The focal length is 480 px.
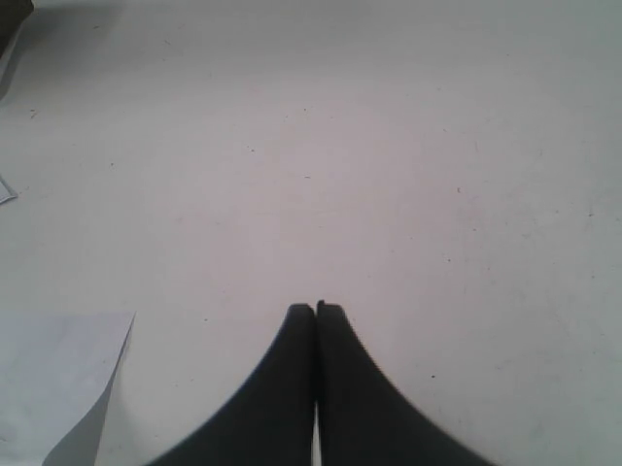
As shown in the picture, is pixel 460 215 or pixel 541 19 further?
pixel 541 19

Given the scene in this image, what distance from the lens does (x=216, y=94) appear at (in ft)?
1.507

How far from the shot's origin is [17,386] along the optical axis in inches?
9.78

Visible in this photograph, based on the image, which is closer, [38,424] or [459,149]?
[38,424]

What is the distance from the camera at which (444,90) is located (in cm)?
45.6

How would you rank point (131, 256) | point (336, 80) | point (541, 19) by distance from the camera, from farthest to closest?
point (541, 19) → point (336, 80) → point (131, 256)

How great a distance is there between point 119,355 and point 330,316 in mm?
194

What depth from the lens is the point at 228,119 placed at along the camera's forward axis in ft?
1.404

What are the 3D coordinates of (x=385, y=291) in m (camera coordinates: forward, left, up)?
(0.287, -0.046, -0.048)

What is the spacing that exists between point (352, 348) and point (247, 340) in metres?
0.183

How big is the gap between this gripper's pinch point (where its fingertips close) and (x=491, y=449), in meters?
0.152

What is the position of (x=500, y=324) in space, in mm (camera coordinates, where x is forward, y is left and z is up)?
(269, -106, -63)

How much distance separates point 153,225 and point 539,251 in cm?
25.7

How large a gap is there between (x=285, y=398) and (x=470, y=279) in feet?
0.787

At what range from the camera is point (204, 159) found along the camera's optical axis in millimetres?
386

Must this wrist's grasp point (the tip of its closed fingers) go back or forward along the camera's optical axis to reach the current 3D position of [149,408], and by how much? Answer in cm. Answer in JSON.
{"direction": "forward", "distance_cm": 12.0}

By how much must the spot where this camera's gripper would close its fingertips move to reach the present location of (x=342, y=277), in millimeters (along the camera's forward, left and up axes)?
(175, -19, -9)

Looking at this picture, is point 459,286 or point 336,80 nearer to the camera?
point 459,286

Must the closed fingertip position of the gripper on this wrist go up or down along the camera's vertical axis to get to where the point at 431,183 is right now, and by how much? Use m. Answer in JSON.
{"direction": "up", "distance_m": 0.053}

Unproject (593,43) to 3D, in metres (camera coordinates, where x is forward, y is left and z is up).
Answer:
(0.518, -0.304, 0.181)

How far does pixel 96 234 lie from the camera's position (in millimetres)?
327

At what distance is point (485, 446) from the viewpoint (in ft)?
0.731

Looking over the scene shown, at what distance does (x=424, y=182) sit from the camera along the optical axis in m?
0.360

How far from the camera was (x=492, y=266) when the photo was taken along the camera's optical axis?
29.9 cm

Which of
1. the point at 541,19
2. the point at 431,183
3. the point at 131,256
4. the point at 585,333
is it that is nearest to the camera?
the point at 585,333

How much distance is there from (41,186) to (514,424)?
13.80 inches

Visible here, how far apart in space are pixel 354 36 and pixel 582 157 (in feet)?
0.926
